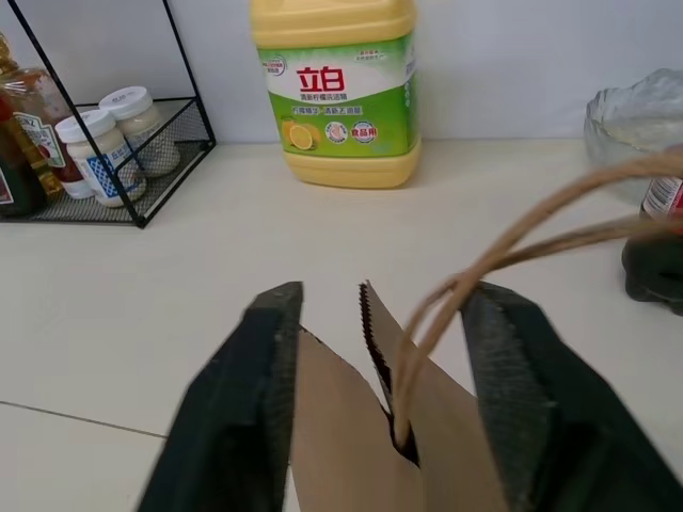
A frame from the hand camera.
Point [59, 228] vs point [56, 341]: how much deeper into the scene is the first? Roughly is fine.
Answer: about 14 centimeters
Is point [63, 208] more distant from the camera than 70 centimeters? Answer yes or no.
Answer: no
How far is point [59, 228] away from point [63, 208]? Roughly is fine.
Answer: about 4 centimeters
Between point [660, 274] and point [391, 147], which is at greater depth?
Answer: point [391, 147]
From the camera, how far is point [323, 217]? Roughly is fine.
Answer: about 43 centimeters
